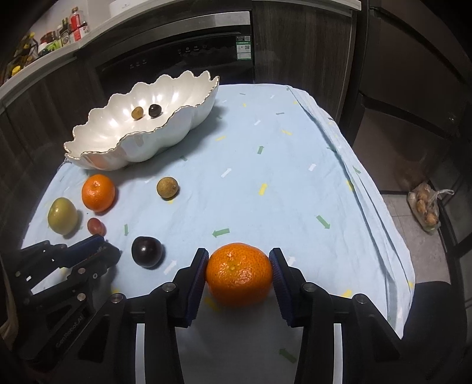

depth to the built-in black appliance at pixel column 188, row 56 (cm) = 41.1
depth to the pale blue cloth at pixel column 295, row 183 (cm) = 17.5
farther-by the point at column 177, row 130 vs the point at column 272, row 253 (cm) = 7.9
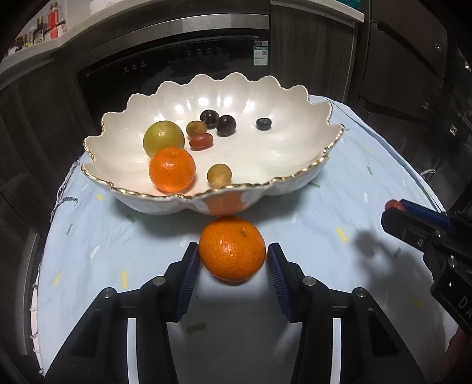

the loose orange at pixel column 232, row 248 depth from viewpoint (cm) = 10.2
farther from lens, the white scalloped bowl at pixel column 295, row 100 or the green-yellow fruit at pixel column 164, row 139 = white scalloped bowl
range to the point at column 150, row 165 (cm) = 14.9
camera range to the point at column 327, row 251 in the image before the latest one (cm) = 13.0
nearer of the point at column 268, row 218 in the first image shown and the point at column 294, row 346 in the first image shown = point at column 294, row 346 in the first image shown
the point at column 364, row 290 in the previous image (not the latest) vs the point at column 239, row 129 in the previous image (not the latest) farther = point at column 239, row 129 in the previous image (not the latest)
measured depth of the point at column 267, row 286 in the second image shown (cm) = 11.8
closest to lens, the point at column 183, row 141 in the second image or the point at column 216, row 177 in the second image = point at column 216, row 177 in the second image
